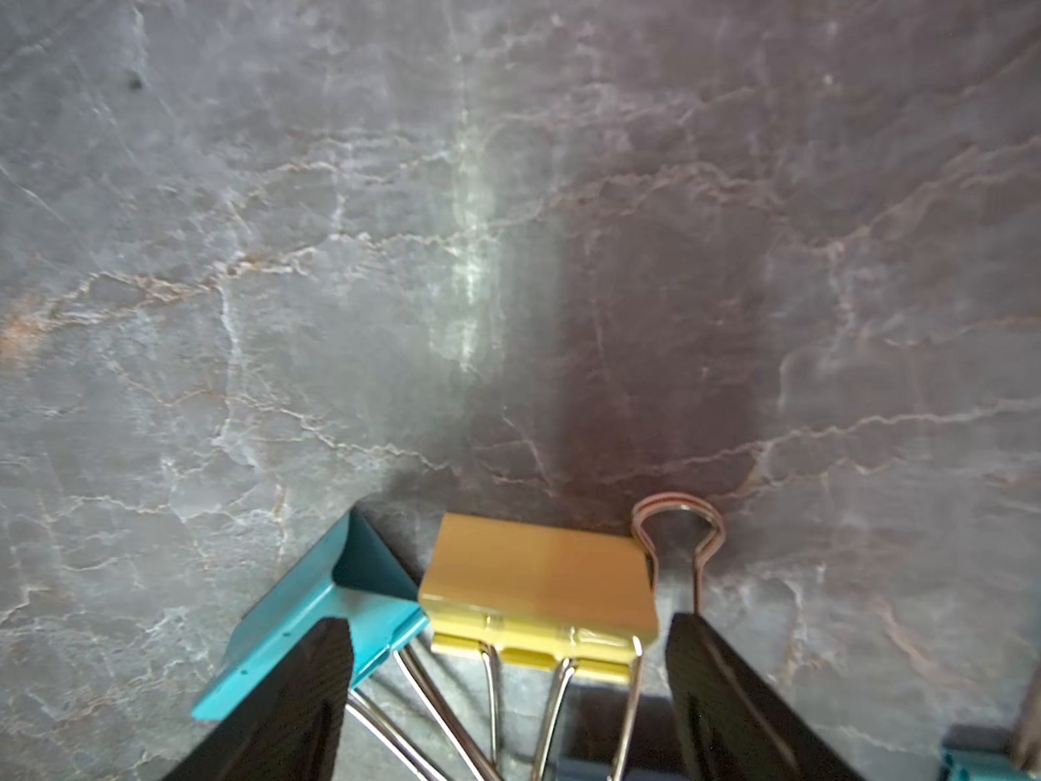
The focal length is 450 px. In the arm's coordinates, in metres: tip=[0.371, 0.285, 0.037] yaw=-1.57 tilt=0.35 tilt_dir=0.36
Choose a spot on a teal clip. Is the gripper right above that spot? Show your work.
Teal clip: at (349, 581)
Spot straight below the gripper: (506, 641)
Offset right in the picture ≈ -0.038 m
Offset up in the picture ≈ 0.007 m
Picture right, in the arm's axes = (cos(yaw), sin(yaw)) = (cos(-1.57), sin(-1.57)) = (0.001, -1.000)
Picture up, in the arm's axes = (-sin(yaw), cos(yaw)) = (1.000, 0.001)
Move = offset right · picture right + offset up · picture up = -0.038 · (0.001, -1.000) + 0.007 · (1.000, 0.001) = (0.007, 0.038) m
Goal = tip + move = (0.371, 0.285) + (0.007, 0.038) = (0.378, 0.323) m
Length of the move = √(0.007² + 0.038²) = 0.039 m
Lined up (within 0.02 m)? 0.039 ≥ 0.02, so no
